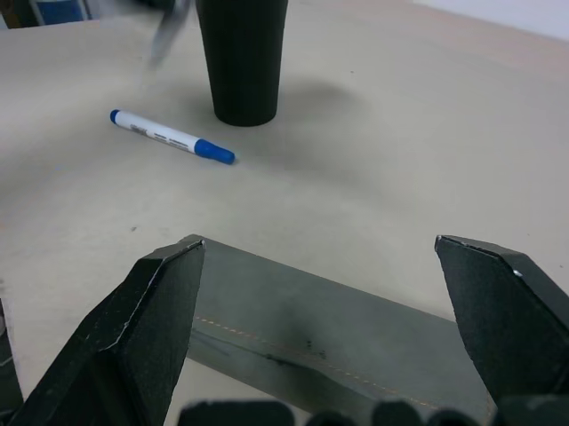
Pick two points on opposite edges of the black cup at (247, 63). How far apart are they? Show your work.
Physical span ≈ 5.8 cm
Edge pixels: (207, 63), (280, 63)
Span in the image = 280 − 207 = 73 px
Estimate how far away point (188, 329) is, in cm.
9.1
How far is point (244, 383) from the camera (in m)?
0.145
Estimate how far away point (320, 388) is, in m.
0.141
